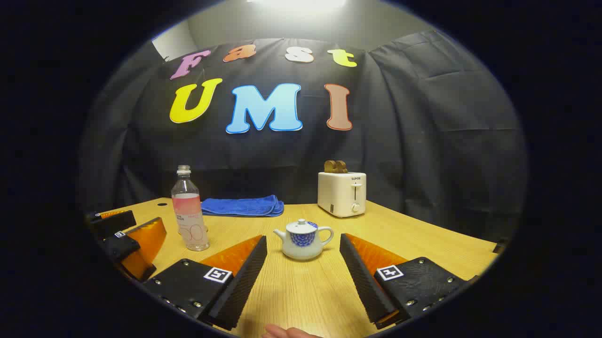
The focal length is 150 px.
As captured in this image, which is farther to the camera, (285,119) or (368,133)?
(368,133)

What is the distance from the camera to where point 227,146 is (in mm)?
646

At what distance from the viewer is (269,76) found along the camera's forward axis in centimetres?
66.5

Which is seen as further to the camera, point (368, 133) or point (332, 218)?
point (368, 133)

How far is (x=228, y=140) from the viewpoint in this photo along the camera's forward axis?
0.644m

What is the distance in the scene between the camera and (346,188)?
1.546 ft

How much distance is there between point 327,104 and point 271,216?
2.217 feet

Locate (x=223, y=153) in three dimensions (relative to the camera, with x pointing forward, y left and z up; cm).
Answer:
(64.4, 37.0, 10.2)

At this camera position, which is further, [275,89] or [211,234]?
[275,89]

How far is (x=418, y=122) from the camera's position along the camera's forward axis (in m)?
0.568

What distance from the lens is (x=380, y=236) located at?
318mm

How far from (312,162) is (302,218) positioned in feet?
1.068

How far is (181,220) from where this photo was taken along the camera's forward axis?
8.28 inches

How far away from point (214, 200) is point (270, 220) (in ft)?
1.076

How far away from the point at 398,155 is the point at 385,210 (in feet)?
1.202

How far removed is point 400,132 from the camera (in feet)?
2.204

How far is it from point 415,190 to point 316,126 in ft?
2.075

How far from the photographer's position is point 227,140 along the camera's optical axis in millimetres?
644

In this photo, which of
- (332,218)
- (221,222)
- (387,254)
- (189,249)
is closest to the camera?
(387,254)

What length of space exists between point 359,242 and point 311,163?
0.616 meters

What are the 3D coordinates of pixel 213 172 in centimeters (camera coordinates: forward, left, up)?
(64.0, 42.1, -0.2)

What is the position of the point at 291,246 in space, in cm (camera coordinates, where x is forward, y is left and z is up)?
(24.1, 1.7, -15.3)

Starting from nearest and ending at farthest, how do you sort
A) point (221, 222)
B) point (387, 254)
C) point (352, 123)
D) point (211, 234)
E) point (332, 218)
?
point (387, 254), point (211, 234), point (221, 222), point (332, 218), point (352, 123)
